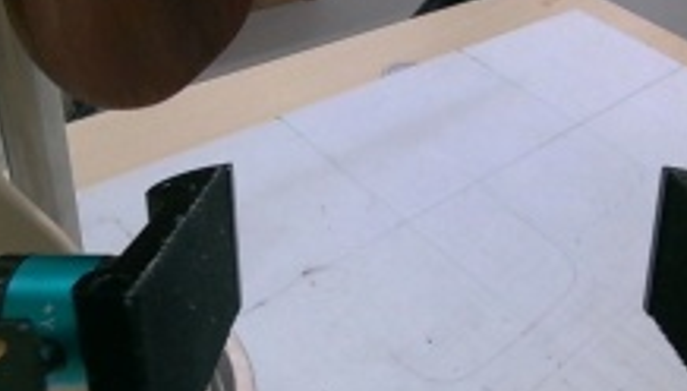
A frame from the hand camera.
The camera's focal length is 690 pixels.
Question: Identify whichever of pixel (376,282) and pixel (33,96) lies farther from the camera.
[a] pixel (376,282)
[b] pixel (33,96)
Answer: a

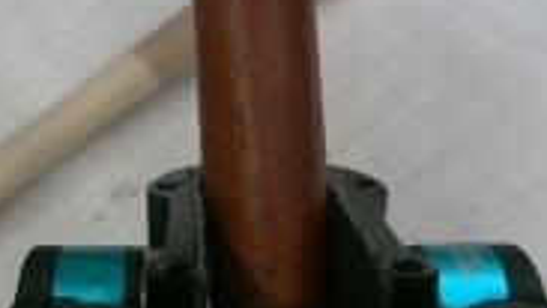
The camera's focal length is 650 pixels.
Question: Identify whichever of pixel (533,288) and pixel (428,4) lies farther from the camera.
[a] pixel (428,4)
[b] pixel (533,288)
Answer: a

